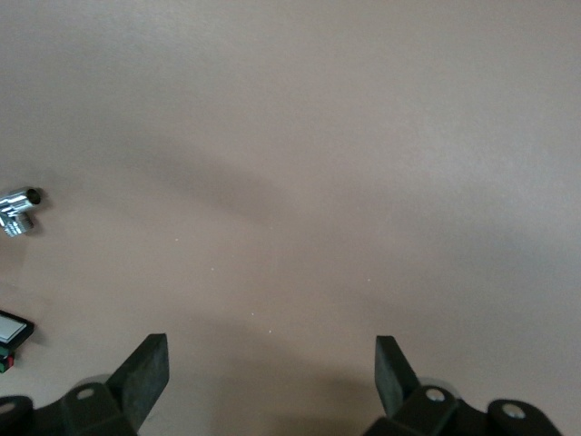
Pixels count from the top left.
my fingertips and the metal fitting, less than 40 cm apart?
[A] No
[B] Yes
[B] Yes

